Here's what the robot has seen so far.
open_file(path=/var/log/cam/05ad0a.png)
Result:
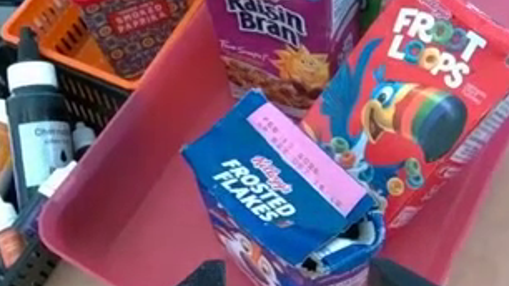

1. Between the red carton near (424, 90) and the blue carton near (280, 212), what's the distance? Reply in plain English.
approx 10.8 cm
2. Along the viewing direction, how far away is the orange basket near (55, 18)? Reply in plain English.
Roughly 37.4 cm from the viewpoint.
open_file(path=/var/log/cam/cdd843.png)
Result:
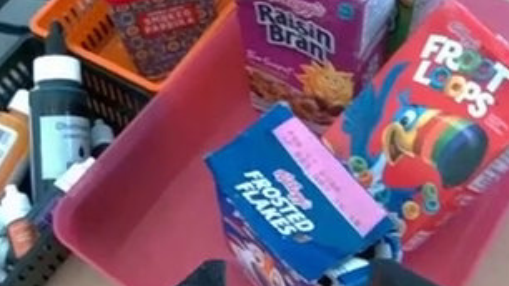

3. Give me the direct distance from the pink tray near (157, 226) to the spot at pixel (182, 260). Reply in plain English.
Approximately 2.7 cm.
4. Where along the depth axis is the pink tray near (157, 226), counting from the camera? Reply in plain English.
32.8 cm from the camera.
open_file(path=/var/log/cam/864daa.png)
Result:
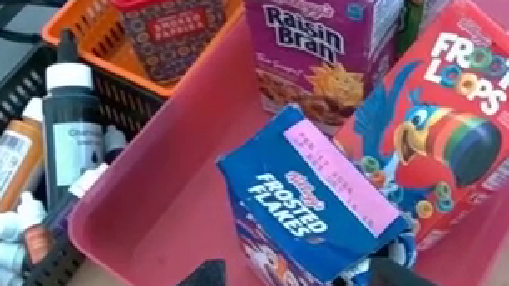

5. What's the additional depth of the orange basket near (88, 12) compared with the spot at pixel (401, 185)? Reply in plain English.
Approximately 10.6 cm.
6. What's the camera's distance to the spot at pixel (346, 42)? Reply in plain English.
Estimated at 26.9 cm.
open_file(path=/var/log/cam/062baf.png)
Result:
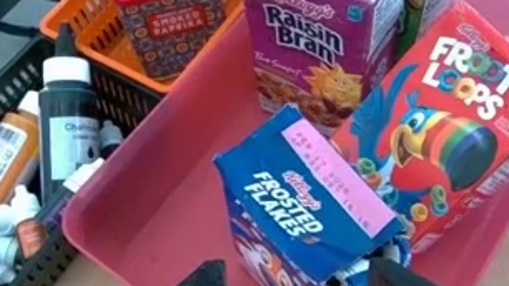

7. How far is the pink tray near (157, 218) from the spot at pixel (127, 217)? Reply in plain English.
Estimated: 2.6 cm.
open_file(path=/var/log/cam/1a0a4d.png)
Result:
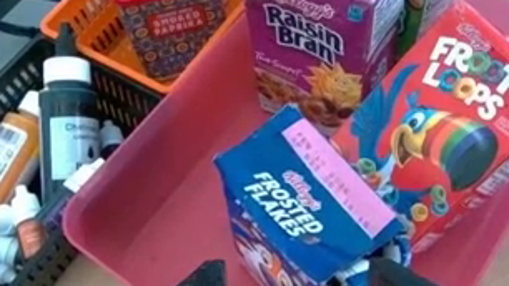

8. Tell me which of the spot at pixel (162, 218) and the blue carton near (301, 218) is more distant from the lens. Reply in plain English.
The spot at pixel (162, 218) is the farther one.
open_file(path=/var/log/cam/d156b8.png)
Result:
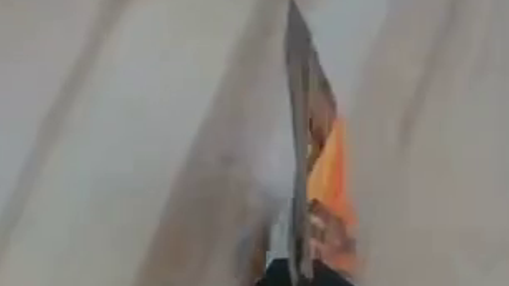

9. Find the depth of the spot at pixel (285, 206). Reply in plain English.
Somewhere near 19.9 cm.
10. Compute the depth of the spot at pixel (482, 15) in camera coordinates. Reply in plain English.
It's about 23.7 cm away.
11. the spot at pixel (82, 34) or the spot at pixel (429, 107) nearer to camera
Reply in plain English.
The spot at pixel (82, 34) sits closer.
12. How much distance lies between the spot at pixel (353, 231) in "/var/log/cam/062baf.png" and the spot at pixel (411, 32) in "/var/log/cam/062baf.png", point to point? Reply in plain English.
About 14.5 cm apart.
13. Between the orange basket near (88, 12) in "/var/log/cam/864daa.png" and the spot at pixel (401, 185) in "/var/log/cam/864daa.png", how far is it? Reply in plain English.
Estimated: 24.2 cm.
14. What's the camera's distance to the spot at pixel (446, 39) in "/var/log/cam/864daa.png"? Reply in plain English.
It's roughly 26.7 cm from the lens.
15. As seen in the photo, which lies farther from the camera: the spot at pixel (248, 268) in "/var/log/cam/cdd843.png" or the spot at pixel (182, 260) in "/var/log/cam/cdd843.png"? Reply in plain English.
The spot at pixel (182, 260) in "/var/log/cam/cdd843.png".
